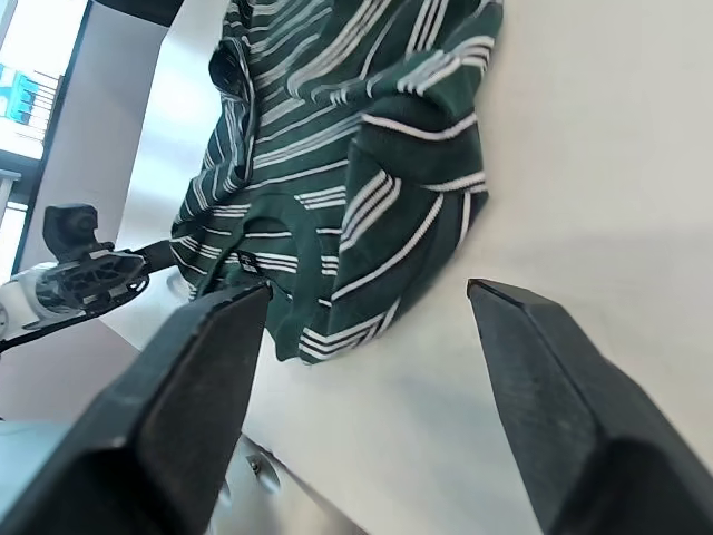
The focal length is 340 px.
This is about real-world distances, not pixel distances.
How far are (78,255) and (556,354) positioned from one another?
0.426 meters

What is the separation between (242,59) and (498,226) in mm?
288

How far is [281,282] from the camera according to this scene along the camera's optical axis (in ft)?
0.755

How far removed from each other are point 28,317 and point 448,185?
1.422ft

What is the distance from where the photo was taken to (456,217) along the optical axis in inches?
5.40

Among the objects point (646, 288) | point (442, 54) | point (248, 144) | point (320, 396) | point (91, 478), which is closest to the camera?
point (91, 478)

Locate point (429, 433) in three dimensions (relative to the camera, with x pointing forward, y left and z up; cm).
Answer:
(14.2, -2.8, -6.3)

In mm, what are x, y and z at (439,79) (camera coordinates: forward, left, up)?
(130, -30, 77)

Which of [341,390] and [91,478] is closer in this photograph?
[91,478]

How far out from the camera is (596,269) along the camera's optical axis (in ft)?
0.353

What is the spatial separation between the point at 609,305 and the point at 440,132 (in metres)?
0.085

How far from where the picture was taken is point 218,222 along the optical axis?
32.2 cm

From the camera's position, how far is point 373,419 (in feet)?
0.542

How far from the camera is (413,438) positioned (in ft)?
0.484

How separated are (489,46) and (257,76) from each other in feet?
0.719

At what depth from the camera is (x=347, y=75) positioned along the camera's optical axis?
0.644 feet

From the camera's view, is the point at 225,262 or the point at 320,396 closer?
the point at 320,396

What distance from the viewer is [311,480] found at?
0.638 feet

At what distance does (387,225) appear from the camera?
0.141 meters

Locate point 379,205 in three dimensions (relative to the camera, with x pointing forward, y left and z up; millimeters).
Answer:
(140, -7, 32)

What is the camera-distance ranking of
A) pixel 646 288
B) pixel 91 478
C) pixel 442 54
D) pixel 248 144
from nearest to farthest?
pixel 91 478 → pixel 646 288 → pixel 442 54 → pixel 248 144

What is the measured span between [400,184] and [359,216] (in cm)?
2.1

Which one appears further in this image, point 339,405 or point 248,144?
point 248,144
